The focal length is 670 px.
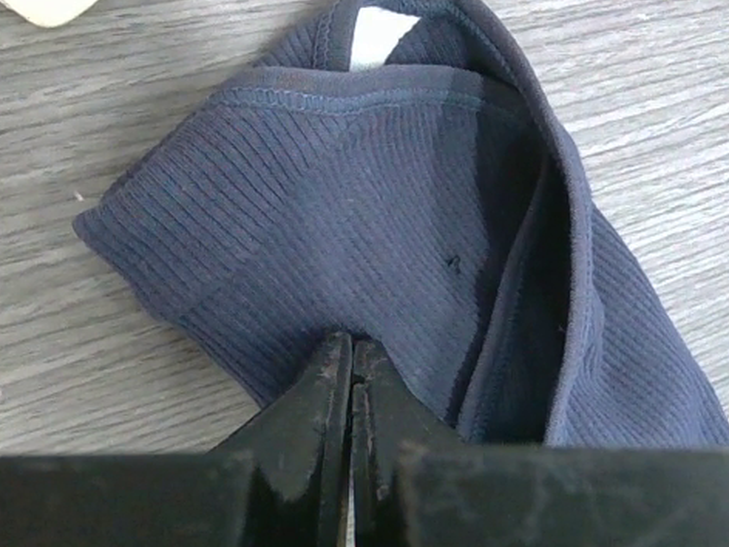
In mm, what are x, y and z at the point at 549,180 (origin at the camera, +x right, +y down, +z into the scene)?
(42, -21, 153)

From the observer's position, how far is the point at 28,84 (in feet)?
0.405

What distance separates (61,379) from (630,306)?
0.128 meters

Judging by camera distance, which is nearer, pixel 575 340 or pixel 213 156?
pixel 213 156

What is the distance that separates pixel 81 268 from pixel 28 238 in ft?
0.036

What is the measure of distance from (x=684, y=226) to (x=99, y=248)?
0.150 metres

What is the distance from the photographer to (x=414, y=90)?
0.143 m

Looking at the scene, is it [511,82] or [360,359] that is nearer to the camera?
[360,359]

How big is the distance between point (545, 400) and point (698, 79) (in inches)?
3.80

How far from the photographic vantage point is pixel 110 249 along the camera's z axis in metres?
0.121

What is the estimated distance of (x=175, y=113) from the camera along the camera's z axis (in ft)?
0.438

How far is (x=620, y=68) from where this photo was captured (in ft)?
0.550

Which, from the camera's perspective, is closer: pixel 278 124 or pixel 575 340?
pixel 278 124

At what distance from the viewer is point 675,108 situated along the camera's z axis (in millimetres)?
176

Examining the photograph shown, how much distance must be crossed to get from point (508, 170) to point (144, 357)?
90 millimetres

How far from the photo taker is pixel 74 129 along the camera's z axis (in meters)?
0.128

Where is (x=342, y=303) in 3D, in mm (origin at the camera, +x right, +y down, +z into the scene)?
(-5, 6, 141)

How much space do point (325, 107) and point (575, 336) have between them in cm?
7.4

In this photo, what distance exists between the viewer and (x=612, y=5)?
0.164m

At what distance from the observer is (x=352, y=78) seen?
13.6 centimetres

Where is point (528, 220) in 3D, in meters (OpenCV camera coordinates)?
(0.038, -0.012, 0.154)
